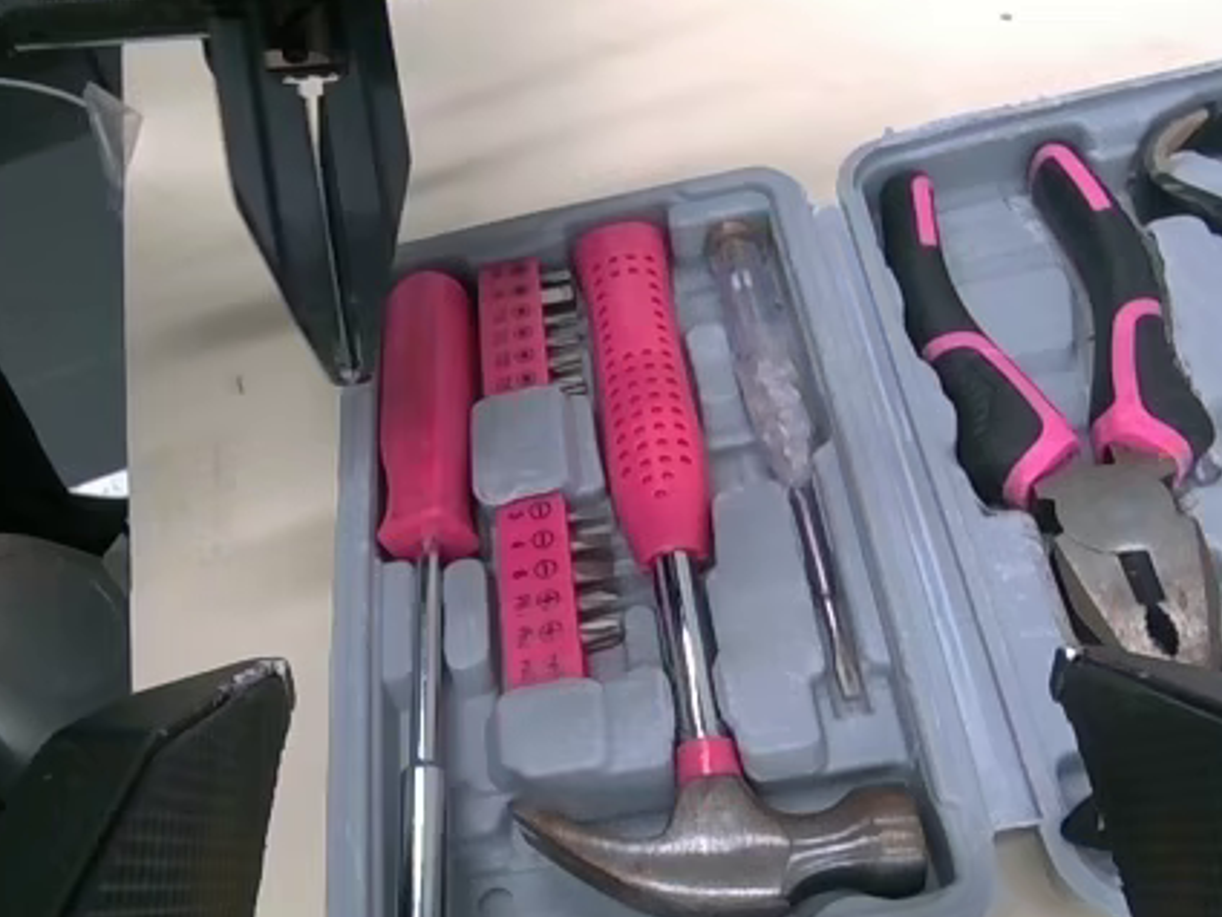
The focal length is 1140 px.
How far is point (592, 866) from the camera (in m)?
0.201
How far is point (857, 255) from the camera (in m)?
0.264
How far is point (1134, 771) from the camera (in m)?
0.089
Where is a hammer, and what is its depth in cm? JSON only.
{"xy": [736, 860], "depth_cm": 19.6}
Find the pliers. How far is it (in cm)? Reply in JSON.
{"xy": [1131, 563], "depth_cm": 21.0}
